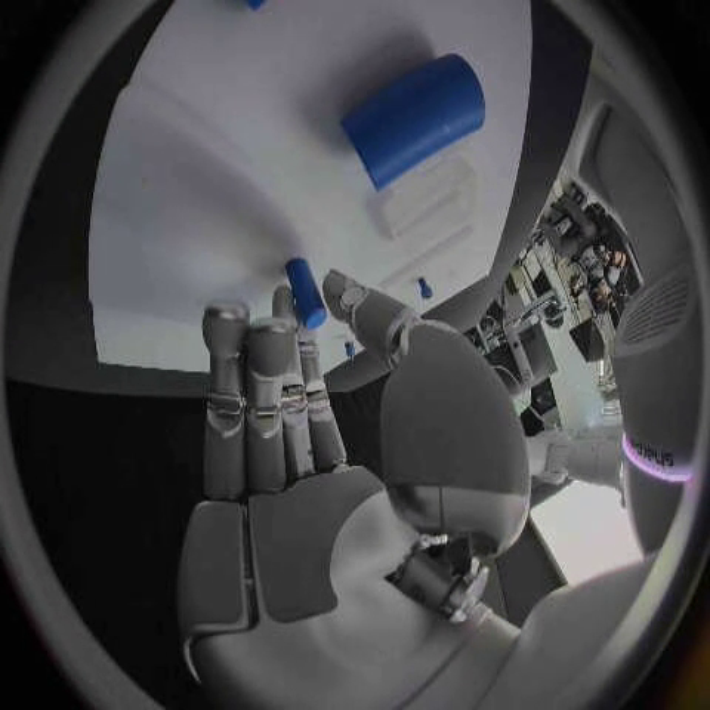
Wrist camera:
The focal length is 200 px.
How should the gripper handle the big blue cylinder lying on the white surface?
Grip it around its curved sides and keep it steady, since it could roll.
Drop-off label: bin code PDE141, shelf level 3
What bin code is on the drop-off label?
PDE141
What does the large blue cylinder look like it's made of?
Probably plastic
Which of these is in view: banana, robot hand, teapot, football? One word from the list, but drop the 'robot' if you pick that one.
Hand
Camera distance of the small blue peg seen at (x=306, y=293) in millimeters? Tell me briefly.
Depth: 118 millimetres.
